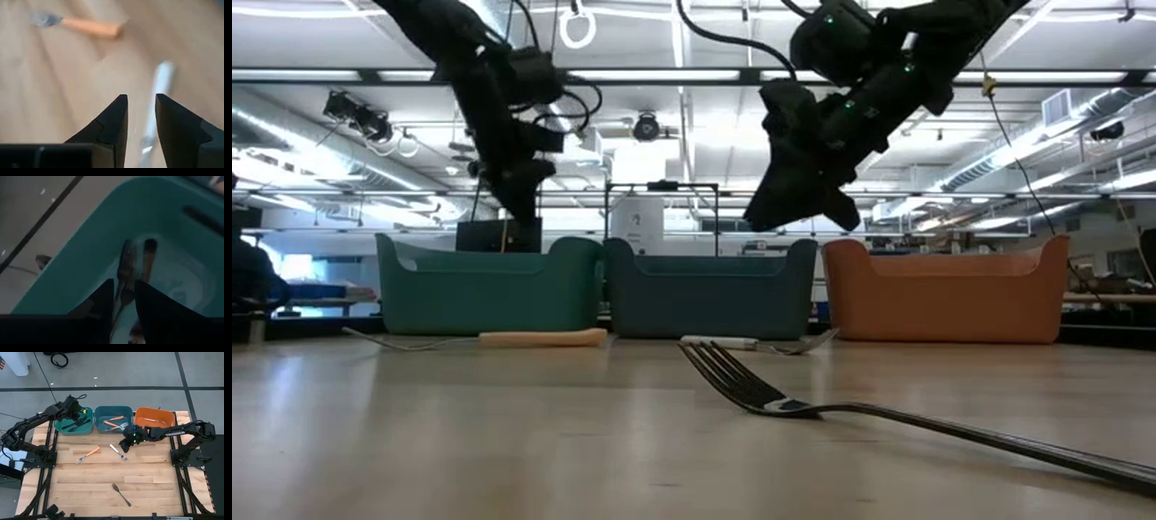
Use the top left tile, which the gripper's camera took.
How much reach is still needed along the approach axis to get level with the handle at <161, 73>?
11.4 centimetres

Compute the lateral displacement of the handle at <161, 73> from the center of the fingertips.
right by 3.2 centimetres

